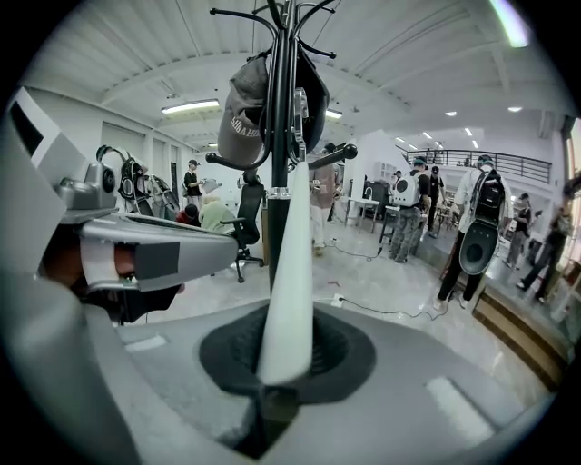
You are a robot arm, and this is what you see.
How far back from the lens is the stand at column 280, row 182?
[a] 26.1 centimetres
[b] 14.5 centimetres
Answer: [a] 26.1 centimetres
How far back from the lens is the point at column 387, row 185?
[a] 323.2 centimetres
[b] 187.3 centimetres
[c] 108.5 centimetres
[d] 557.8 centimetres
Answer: [a] 323.2 centimetres
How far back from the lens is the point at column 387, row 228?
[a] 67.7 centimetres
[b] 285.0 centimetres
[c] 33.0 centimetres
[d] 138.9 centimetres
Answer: [b] 285.0 centimetres
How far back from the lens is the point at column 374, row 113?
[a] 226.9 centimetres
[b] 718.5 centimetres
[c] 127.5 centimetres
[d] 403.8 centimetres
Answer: [a] 226.9 centimetres
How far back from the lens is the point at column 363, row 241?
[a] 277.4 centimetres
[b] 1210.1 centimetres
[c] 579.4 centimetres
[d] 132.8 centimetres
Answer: [a] 277.4 centimetres
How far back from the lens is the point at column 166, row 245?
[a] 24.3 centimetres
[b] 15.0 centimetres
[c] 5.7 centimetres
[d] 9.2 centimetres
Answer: [c] 5.7 centimetres
